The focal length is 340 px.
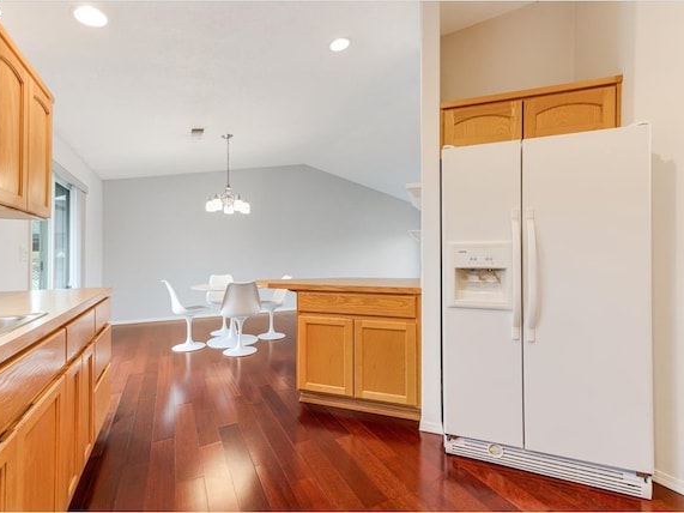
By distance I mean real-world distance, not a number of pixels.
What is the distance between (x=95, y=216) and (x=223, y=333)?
249cm

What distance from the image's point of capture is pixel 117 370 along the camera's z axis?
3121mm

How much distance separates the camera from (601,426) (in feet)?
5.35

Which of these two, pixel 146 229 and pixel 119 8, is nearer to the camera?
pixel 119 8

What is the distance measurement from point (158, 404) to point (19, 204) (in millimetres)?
1608

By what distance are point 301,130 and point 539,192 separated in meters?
3.28

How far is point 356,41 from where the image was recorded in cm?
245

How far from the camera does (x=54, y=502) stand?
3.71 feet

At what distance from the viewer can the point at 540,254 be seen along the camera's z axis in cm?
172

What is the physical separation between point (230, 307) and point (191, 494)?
234 centimetres

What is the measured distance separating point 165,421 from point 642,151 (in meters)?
3.04

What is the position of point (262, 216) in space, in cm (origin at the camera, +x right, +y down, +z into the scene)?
(-148, -75, 621)

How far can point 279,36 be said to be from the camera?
2.23m

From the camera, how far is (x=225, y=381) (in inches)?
115

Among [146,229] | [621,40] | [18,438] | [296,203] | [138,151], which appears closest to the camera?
[18,438]

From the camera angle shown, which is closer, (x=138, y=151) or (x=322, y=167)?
(x=138, y=151)

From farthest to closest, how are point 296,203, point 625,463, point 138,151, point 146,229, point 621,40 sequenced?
point 296,203 > point 146,229 > point 138,151 > point 621,40 > point 625,463

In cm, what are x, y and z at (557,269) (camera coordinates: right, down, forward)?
(106, 6, 170)

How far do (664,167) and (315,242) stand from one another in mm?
5421

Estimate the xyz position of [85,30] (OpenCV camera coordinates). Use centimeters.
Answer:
(-145, -128, 185)

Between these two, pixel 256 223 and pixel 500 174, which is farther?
pixel 256 223

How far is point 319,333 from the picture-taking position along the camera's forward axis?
2470 millimetres

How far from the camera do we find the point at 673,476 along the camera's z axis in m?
1.65
